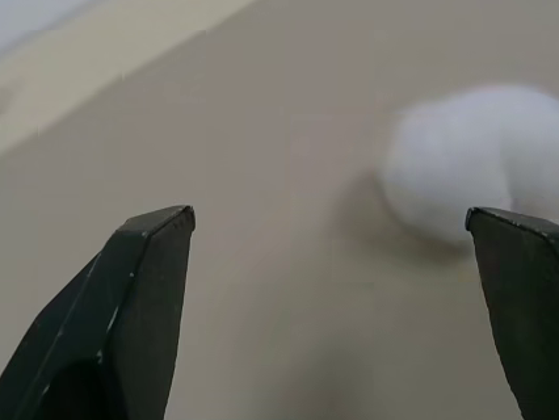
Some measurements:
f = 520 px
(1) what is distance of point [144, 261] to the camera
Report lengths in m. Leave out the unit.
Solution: 0.073
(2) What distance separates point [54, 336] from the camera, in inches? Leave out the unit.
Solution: 2.5
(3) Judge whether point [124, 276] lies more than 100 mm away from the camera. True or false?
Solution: false
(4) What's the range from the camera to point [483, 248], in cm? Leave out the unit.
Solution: 10.0
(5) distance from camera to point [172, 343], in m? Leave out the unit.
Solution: 0.084
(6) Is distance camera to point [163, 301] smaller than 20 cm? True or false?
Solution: true
